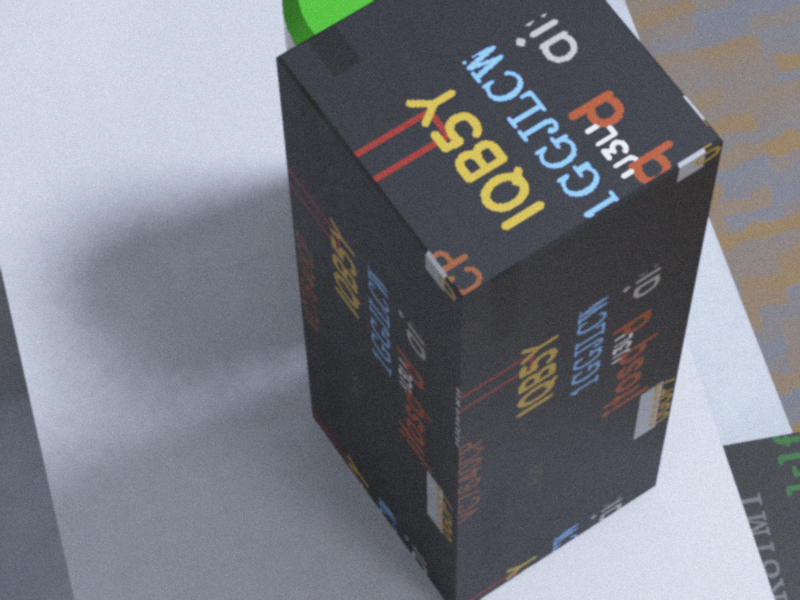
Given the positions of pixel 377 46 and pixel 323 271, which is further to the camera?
pixel 323 271

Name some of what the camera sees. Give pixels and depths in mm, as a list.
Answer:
- box [493, 266]: 563 mm

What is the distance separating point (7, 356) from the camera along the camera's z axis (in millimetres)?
1126

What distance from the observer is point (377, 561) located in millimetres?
745

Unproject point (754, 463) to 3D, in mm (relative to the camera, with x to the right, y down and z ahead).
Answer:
(143, 66, 1098)

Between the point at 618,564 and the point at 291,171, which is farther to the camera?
the point at 618,564

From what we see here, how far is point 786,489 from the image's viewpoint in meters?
1.093

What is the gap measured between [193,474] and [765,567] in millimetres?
385

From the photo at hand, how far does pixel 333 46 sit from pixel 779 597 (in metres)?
0.542

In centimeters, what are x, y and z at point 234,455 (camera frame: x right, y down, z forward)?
(-4.6, 4.3, 75.9)

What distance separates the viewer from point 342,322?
2.189ft

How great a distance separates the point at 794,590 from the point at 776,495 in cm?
4.1

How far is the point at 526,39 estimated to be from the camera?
23.11 inches

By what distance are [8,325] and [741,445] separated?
11.87 inches

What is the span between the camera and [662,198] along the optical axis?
0.582m

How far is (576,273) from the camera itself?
0.587m

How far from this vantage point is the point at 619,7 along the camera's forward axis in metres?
1.237
